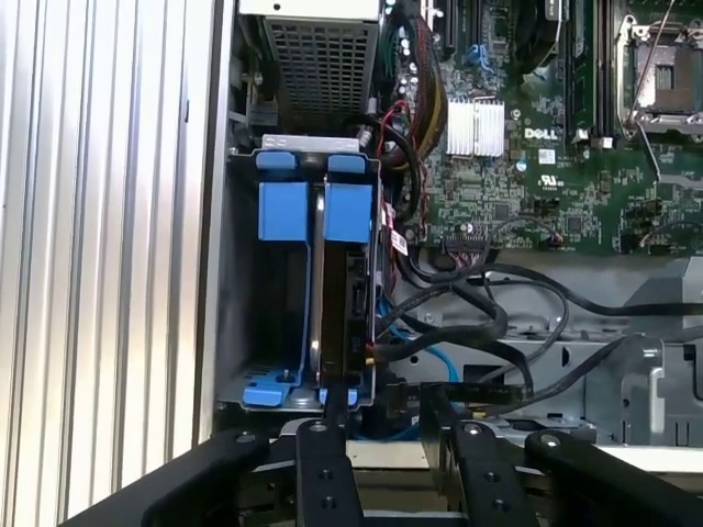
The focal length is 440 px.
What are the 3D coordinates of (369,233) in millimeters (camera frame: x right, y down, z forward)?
(9, -16, 199)

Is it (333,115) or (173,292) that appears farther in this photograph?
(173,292)

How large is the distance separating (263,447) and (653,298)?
28.4cm

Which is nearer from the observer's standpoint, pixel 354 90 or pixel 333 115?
pixel 354 90

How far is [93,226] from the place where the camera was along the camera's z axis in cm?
34.3

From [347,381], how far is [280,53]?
6.55 inches

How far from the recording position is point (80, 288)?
1.112 ft

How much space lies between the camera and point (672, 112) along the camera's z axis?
13.62 inches

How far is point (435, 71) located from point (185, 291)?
0.800ft

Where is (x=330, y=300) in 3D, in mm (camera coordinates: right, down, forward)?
(-10, 14, 202)

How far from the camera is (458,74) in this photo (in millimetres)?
343

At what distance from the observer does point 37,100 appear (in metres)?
0.35

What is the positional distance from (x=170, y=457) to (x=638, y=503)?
13.35 inches

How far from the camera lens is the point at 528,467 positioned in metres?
0.10

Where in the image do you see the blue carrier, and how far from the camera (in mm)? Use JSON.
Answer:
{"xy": [291, 210], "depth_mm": 196}

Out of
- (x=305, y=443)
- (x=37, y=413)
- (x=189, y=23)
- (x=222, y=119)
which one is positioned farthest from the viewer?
(x=189, y=23)

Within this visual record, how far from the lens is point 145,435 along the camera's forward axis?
1.102ft

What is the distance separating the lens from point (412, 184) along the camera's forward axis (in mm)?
274
